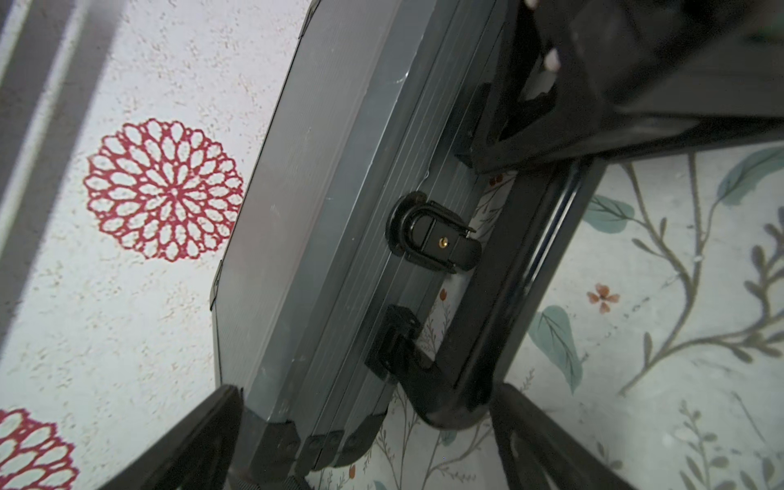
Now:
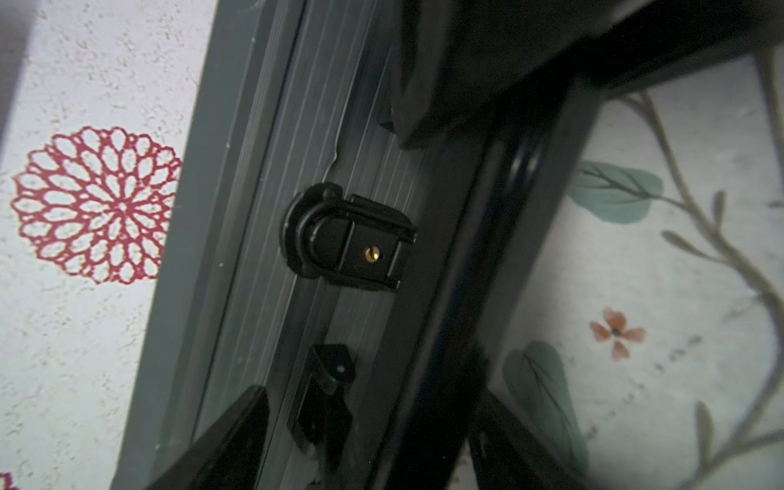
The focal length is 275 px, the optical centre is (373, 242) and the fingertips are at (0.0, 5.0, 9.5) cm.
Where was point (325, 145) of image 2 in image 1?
[422, 166]
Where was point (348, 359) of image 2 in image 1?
[414, 316]
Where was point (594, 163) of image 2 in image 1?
[595, 195]
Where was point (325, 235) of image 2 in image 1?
[418, 226]
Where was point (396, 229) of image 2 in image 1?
[457, 227]
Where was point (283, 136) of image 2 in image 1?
[403, 156]
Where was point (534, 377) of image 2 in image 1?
[549, 328]
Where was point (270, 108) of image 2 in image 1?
[397, 141]
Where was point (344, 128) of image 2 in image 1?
[434, 155]
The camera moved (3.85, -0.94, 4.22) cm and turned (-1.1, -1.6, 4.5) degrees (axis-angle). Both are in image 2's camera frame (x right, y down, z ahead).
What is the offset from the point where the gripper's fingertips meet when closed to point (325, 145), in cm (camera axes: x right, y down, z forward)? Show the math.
Match in image 1: (422, 166)
Lens distortion: small
With the camera's turn undone = (422, 166) rotated by (1.1, 1.6, -4.5) degrees = (424, 156)
Parallax in x = 424 - 325 = 99 px
Pixels from centre = 424 - 373 = 51 px
Depth = (focal length × move right - pixels from centre × move ahead) / parallax = (275 × 3.85 - 51 × 4.22) / 99 = (1058.75 - 215.22) / 99 = 843.53 / 99 = 8.5 cm
Right of the camera ≈ -1.5 cm
Down from the camera ≈ -2.8 cm
Offset = (right, down, depth) - fingertips = (-1.5, -2.8, 8.5) - (0.0, 5.0, 9.5) = (-1.5, -7.8, -1.0) cm
Between the fingers? no
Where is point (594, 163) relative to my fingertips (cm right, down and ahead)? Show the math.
Match in image 1: (595, 195)
Lens distortion: small, but non-square pixels can throw off triangulation
Depth by eye ≈ 7.6 cm
Right of the camera = (x - centre x) × depth / focal length = (594 - 373) × 7.6 / 275 = 6.1 cm
Down from the camera = (y - centre y) × depth / focal length = (163 - 242) × 7.6 / 275 = -2.2 cm
Offset = (right, down, depth) - fingertips = (6.1, -2.2, 7.6) - (0.0, 5.0, 9.5) = (6.1, -7.2, -1.9) cm
Between the fingers? no
